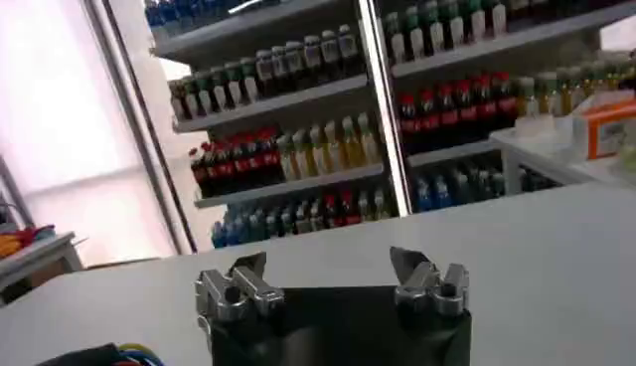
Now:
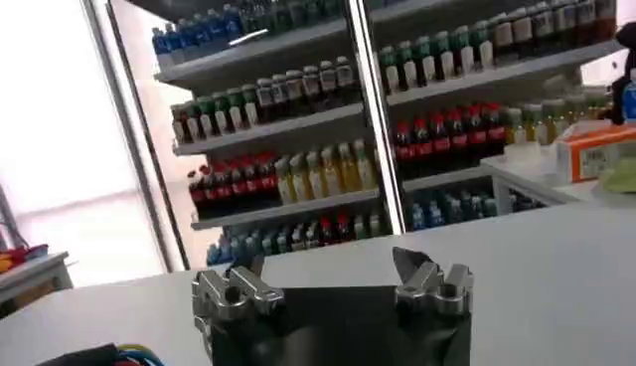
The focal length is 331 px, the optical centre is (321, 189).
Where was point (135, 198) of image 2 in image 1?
[138, 175]
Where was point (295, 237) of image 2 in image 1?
[299, 214]
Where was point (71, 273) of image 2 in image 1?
[79, 250]
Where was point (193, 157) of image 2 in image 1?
[193, 134]
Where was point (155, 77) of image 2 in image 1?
[150, 51]
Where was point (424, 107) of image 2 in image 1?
[431, 78]
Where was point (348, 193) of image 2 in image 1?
[352, 169]
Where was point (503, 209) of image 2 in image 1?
[512, 184]
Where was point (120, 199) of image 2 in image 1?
[123, 176]
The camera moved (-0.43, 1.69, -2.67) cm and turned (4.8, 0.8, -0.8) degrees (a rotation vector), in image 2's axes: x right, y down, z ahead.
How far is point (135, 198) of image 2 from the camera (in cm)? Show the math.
Match in image 1: (138, 175)
Lens distortion: small
Without the rotation = (138, 175) rotated by (-4.8, -0.8, 0.8) degrees = (132, 200)
Shift in x = 132 − 135 = -3 px, too small to triangulate
Depth by eye ≈ 227.5 cm
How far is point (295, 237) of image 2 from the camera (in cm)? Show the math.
Match in image 1: (299, 214)
Lens distortion: small
Without the rotation = (299, 214) rotated by (-4.8, -0.8, 0.8) degrees = (294, 242)
Shift in y = 242 − 237 = 5 px, too small to triangulate
Depth by eye ≈ 148.0 cm
